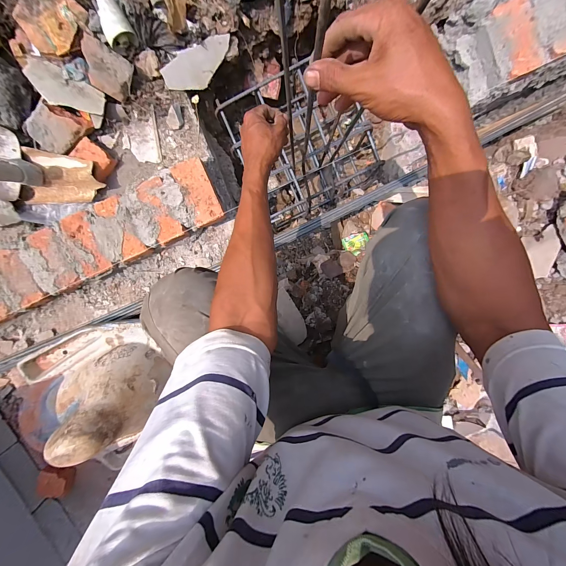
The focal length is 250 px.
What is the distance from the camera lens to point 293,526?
0.579 feet

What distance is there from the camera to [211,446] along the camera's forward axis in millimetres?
190

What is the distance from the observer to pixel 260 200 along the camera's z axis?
14.35 inches

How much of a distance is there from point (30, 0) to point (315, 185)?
31.28 inches

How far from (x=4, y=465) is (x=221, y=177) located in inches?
39.84

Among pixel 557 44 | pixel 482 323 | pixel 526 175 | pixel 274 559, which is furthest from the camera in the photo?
pixel 526 175

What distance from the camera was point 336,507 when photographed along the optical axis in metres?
0.18

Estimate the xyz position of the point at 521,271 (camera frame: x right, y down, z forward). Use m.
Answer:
(0.247, -0.012, 0.258)

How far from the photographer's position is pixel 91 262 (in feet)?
2.07

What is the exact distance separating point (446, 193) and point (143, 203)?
0.63m

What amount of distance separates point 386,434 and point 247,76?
972 mm

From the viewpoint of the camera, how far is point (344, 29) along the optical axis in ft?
0.74

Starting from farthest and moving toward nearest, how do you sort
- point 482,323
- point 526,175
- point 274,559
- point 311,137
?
point 311,137
point 526,175
point 482,323
point 274,559

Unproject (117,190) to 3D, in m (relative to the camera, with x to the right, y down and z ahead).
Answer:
(-0.455, -0.253, 0.682)

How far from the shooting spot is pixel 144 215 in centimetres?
61.6

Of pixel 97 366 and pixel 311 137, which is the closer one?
pixel 97 366

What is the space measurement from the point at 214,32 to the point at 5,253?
759 millimetres

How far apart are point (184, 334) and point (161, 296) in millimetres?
56

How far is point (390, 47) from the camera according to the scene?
0.20m

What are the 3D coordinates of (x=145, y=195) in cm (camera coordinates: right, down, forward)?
(-33.8, -21.5, 61.1)

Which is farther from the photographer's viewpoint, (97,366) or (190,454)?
(97,366)

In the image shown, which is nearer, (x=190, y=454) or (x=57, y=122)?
(x=190, y=454)

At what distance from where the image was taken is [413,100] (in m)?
0.21
